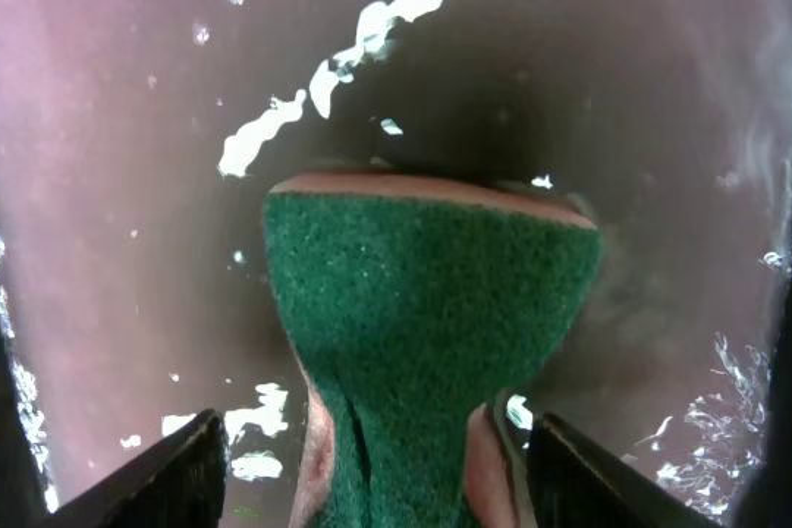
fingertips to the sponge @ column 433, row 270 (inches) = 1.6
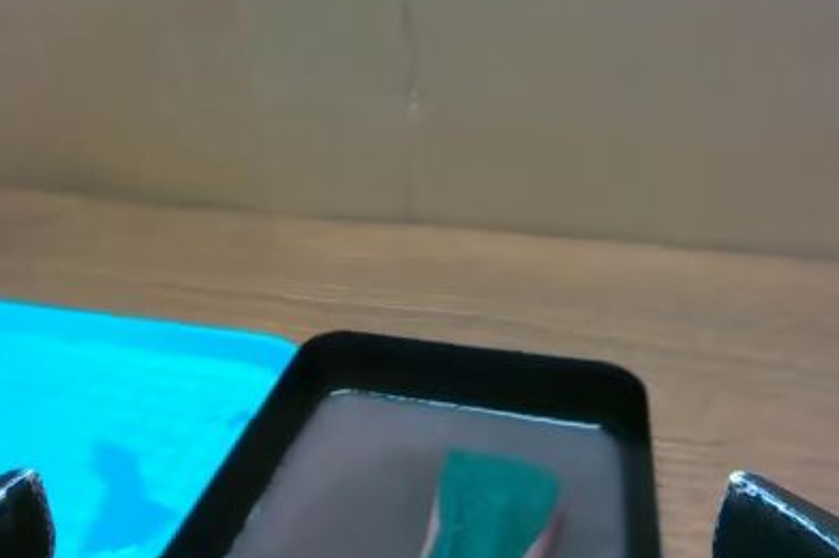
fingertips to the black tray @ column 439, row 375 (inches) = 12.0
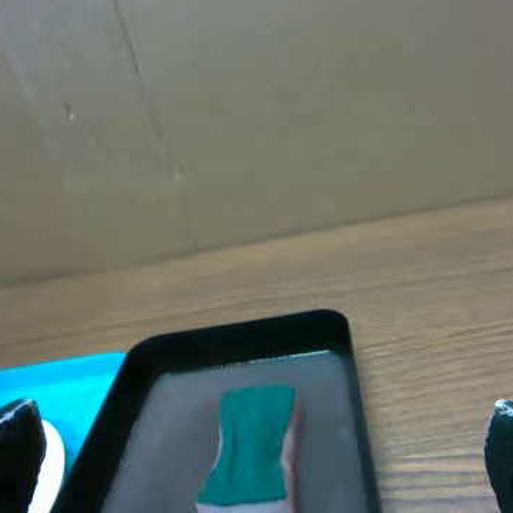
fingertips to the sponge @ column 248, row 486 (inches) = 7.3
